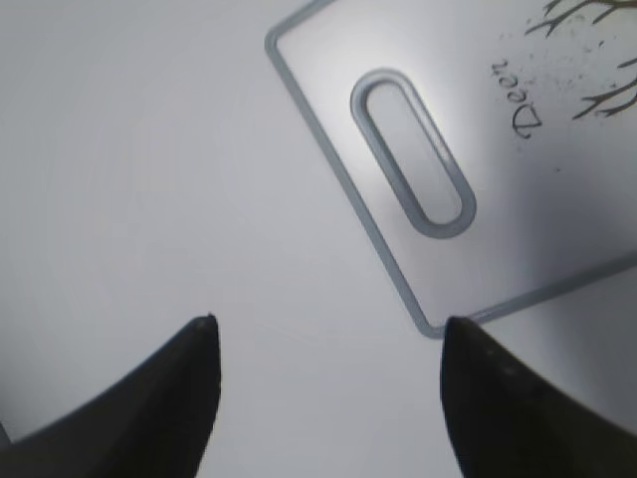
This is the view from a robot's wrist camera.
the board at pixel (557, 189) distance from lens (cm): 27.4
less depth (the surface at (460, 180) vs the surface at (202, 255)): surface at (460, 180)
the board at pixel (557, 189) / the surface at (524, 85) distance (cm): 6.1
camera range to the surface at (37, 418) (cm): 42.4
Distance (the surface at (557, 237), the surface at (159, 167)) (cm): 26.2
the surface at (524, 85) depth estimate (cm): 26.9
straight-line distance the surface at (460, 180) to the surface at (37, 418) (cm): 40.3
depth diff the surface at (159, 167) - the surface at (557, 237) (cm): 6.8
